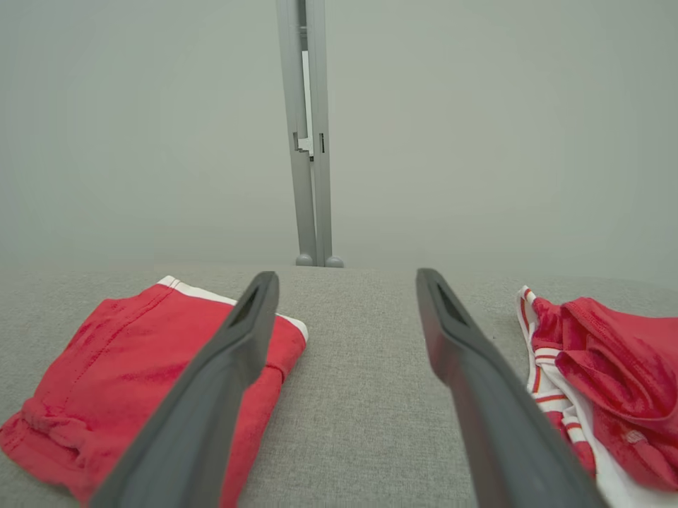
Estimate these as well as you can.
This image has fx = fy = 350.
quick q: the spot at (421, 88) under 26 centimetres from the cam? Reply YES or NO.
NO.
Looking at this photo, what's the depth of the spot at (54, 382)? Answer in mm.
About 223 millimetres.
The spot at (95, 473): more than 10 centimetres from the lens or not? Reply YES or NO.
YES.
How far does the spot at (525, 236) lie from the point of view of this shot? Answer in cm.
About 69.6 centimetres.
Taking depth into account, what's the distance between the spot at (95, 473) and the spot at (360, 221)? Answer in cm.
About 61.3 centimetres.
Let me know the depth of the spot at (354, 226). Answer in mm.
About 736 millimetres.
